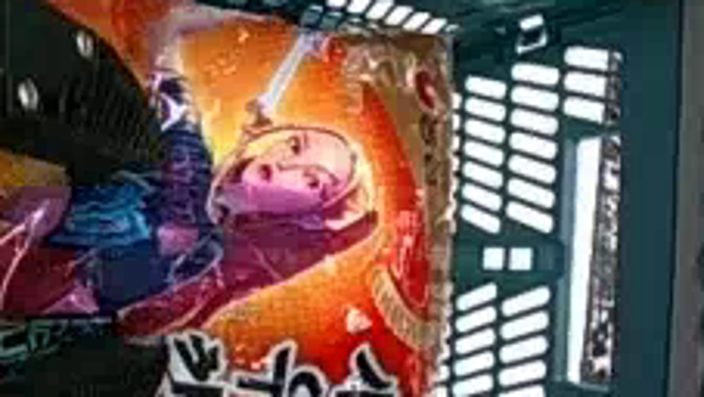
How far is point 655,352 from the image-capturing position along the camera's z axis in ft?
0.642

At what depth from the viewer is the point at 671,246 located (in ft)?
0.643

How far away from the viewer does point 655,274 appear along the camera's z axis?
199 mm

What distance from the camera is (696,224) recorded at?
0.191 metres

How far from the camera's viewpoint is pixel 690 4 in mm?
199

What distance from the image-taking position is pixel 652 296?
0.652 feet

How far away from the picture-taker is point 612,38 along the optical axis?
222 mm
